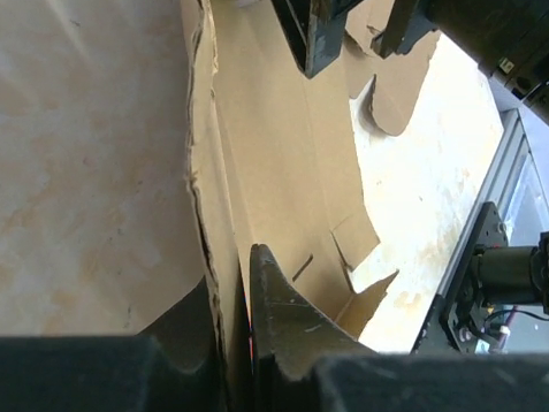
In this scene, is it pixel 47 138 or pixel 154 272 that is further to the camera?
pixel 154 272

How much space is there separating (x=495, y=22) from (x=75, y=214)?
0.20 m

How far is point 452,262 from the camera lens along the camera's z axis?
0.54 meters

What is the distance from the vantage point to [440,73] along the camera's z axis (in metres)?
0.56

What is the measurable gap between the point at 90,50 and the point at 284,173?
0.454 feet

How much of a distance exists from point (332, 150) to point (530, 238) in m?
0.50

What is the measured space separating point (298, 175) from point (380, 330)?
0.551 feet

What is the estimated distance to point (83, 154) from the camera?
0.762 ft

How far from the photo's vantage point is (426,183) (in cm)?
50.9

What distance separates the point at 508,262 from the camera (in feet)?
1.74

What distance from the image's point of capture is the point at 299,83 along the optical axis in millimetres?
335

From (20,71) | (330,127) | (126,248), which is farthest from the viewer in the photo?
(330,127)

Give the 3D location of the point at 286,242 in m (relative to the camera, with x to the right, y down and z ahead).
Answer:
(0.007, 0.023, 0.317)

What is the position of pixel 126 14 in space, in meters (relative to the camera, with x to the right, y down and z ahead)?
(-0.079, -0.102, 0.257)

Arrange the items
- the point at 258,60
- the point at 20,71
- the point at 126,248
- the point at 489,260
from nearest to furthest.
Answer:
the point at 20,71, the point at 126,248, the point at 258,60, the point at 489,260

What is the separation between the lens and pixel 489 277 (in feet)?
1.77

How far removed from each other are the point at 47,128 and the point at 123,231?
62mm

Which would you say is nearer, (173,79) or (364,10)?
(173,79)

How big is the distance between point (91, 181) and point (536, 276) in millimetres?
449

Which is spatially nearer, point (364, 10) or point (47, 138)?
point (47, 138)

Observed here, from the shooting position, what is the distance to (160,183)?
0.27 m

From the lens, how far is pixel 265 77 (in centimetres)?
30.7

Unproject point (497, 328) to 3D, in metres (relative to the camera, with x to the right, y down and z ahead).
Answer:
(0.253, 0.139, 0.584)
